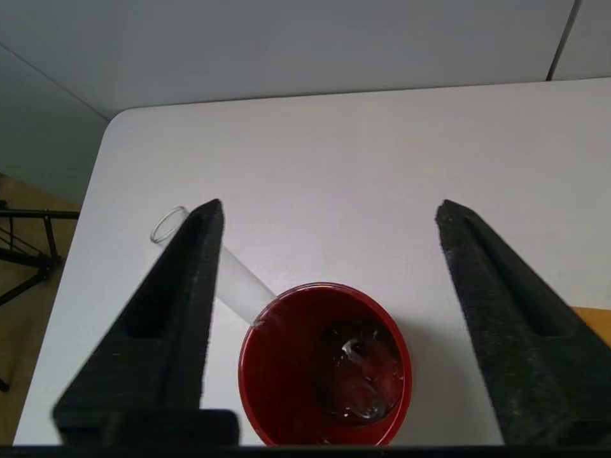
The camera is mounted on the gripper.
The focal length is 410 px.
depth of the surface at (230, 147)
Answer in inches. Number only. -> 14.1
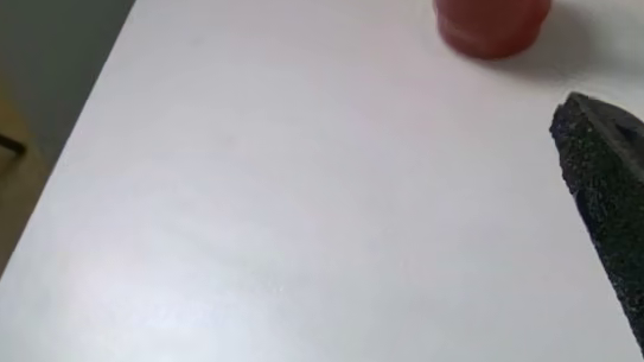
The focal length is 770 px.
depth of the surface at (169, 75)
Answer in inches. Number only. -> 22.3
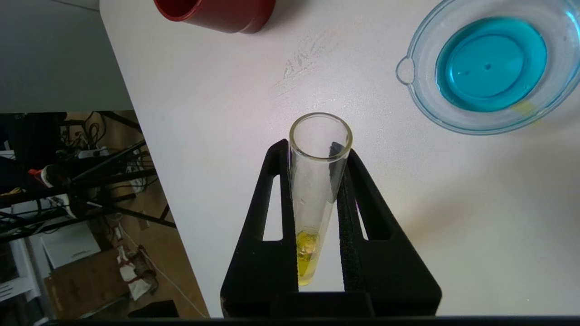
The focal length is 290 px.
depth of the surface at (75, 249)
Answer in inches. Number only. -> 85.9
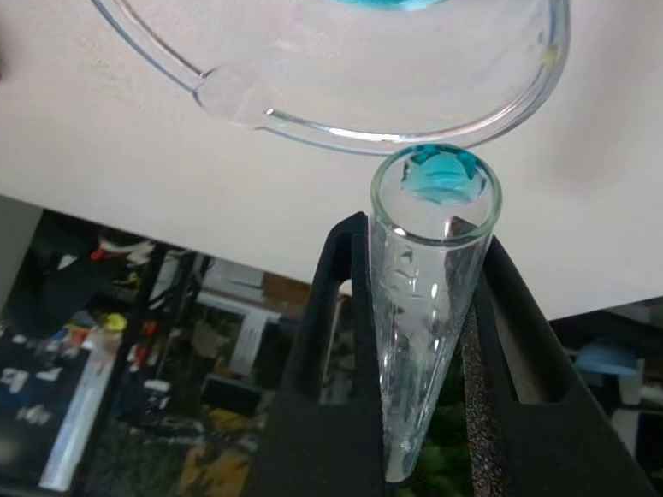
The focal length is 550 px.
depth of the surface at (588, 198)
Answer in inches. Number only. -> 8.6
